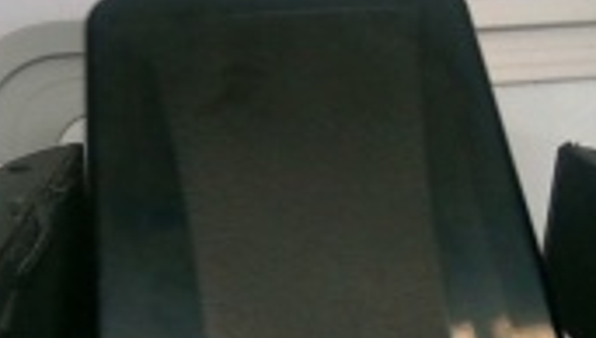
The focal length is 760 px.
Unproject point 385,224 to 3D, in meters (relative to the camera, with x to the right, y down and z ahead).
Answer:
(0.009, 0.006, 0.083)

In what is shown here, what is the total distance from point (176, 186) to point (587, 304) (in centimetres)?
4.6

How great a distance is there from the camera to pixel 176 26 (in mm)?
92

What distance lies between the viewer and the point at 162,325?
75 millimetres

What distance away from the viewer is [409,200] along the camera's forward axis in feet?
0.277

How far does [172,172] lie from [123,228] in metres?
0.010

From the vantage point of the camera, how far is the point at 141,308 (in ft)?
0.244

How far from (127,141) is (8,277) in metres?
0.021

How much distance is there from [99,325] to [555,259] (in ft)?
0.173

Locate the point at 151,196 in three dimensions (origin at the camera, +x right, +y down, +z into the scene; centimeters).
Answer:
(-1.6, 0.3, 8.0)

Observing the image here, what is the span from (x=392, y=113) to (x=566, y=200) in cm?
2.2

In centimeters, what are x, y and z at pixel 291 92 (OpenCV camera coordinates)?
(-0.1, -0.9, 8.9)

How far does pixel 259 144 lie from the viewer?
86 mm

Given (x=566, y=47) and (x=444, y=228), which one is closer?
(x=444, y=228)

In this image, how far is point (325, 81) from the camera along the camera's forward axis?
91mm

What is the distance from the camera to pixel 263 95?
0.291 feet

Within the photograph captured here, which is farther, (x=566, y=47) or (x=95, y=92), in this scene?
(x=566, y=47)

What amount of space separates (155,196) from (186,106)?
1.3 cm

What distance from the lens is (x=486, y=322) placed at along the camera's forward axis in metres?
0.079

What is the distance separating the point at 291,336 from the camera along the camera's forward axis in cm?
7.6
